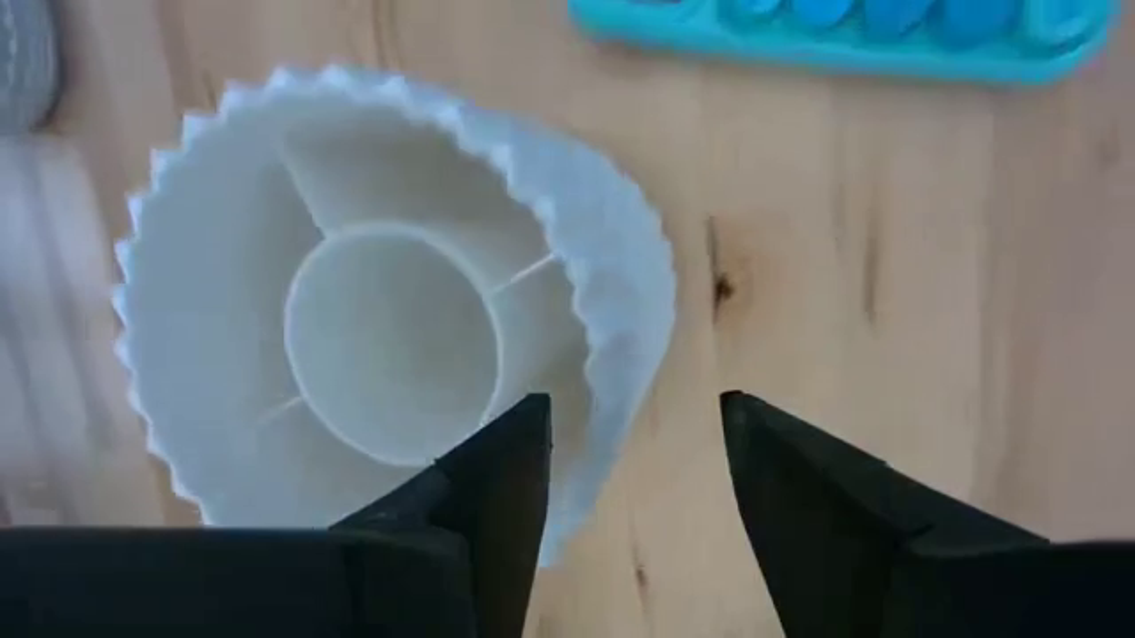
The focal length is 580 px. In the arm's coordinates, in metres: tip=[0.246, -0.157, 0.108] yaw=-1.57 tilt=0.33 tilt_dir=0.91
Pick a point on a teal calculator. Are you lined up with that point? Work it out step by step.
Teal calculator: pixel (979, 41)
Spot straight below the gripper: (681, 329)
Gap right in the image: about 0.087 m
Gap up in the image: about 0.093 m
Image right, in the arm's axes = (cos(yaw), sin(yaw)) = (cos(-1.57), sin(-1.57)) = (0.001, -1.000)
Image up, in the arm's axes = (-sin(yaw), cos(yaw)) = (1.000, 0.001)
Move = gap right * image right + gap up * image up = 0.087 * (0.001, -1.000) + 0.093 * (1.000, 0.001) = (0.093, -0.087) m
New position = tip + move = (0.246, -0.157) + (0.093, -0.087) = (0.339, -0.244) m
Distance to move = sqrt(0.093^2 + (-0.087)^2) = 0.127 m
Lined up (within 0.02 m)? 0.127 >= 0.02, so no
